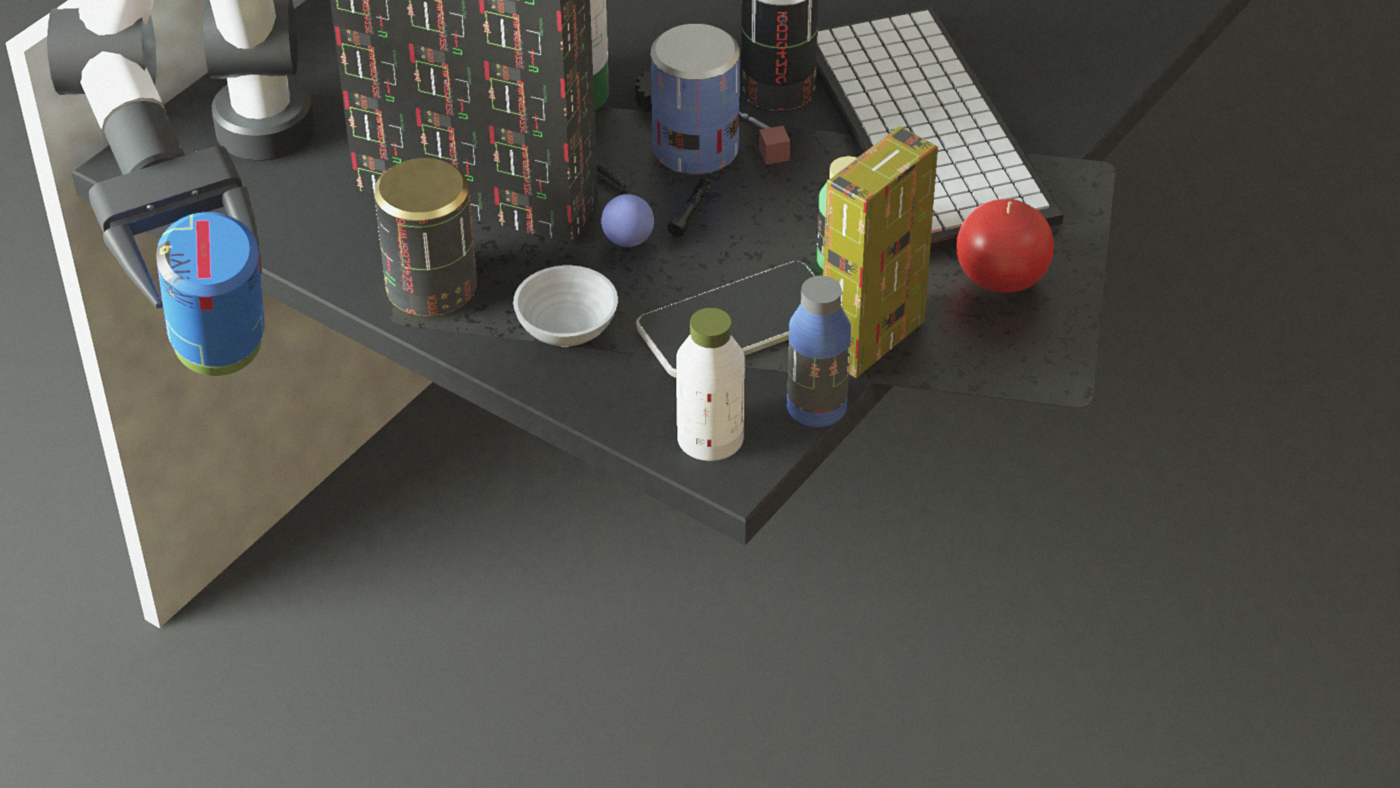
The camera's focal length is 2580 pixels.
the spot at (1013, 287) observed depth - 2.1 metres
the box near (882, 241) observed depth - 1.9 metres
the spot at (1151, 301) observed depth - 3.0 metres
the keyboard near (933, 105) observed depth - 2.2 metres
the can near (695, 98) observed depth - 2.1 metres
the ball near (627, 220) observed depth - 2.1 metres
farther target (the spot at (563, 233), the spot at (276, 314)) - The spot at (276, 314)
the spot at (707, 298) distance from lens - 2.1 metres
